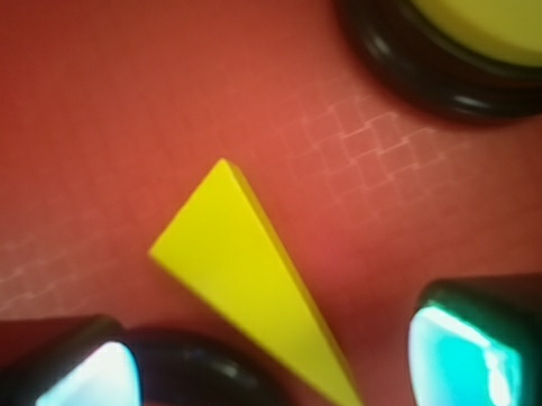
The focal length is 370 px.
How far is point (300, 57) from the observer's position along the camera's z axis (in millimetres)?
110

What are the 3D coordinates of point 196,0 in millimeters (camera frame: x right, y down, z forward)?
(-23, -62, 111)

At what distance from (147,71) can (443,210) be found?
97 mm

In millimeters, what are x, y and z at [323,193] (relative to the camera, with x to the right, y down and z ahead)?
(15, -3, 107)

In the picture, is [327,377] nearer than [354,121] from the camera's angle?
Yes

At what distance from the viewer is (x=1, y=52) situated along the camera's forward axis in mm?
110

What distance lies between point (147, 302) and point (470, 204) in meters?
0.098

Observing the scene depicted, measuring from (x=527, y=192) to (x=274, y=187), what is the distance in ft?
0.249

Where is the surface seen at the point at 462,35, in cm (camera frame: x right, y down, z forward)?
(4.5, -3.9, 8.3)

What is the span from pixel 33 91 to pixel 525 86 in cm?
14.0

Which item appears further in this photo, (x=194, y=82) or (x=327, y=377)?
(x=194, y=82)

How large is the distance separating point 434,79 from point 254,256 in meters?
0.068

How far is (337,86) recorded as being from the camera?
0.358ft

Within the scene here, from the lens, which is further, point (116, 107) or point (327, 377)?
point (116, 107)

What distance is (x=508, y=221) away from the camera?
10.5 centimetres

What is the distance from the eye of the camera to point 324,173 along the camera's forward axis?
107 millimetres

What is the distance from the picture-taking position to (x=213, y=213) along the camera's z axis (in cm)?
7.4

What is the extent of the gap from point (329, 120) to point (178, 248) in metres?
0.060

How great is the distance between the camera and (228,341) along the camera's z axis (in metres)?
0.104

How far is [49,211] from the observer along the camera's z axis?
4.24 inches

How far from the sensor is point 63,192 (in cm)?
10.8
